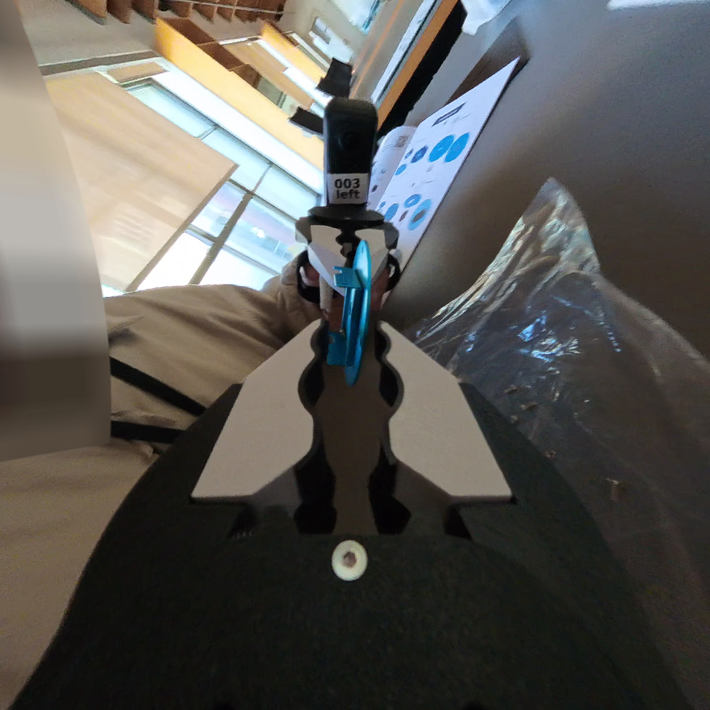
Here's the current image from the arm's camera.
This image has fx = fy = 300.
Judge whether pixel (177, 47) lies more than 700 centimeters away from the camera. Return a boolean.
false
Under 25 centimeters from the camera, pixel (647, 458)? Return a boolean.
true
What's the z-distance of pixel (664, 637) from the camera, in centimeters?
~9.2 centimeters
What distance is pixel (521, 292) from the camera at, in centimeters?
~18.5 centimeters
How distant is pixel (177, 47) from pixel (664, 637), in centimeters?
~550.3 centimeters
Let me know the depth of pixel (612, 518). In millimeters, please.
~112 millimeters
